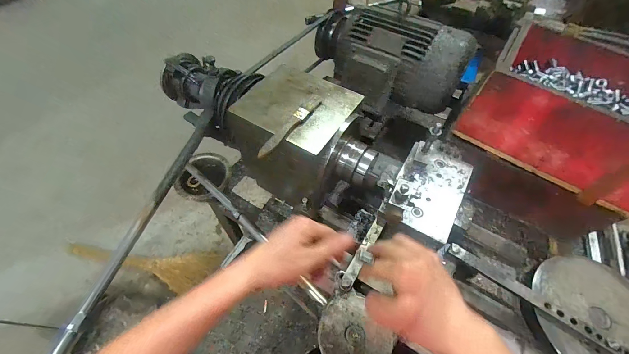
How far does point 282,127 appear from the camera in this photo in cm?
42.5

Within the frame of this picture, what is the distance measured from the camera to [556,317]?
0.418 metres

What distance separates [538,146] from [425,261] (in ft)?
1.360

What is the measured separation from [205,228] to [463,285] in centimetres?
129.0

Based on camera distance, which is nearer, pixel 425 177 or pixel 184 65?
pixel 425 177

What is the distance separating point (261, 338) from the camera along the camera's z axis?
1201 mm

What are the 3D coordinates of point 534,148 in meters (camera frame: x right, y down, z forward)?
(0.409, -0.052, 0.511)

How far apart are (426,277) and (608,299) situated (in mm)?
423

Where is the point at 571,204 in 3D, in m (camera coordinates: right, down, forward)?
(0.575, 0.061, 0.614)

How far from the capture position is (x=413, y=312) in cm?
25.0

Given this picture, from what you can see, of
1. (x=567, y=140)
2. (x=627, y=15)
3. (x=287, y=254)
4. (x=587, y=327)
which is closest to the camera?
(x=287, y=254)

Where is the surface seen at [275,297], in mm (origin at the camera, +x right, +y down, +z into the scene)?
(-178, 554, 1266)

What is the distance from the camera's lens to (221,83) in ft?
1.742

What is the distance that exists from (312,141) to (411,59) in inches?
15.12

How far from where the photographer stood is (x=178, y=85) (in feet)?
1.961

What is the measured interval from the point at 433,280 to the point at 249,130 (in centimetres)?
41.1

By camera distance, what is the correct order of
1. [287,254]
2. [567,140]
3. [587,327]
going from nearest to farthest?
1. [287,254]
2. [587,327]
3. [567,140]

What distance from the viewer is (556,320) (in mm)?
420

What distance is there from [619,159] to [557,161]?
7.7 centimetres

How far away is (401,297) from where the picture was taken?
0.852ft

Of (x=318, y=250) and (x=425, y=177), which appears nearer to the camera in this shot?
(x=318, y=250)

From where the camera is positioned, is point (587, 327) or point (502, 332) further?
point (502, 332)

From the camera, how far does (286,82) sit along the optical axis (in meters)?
0.485
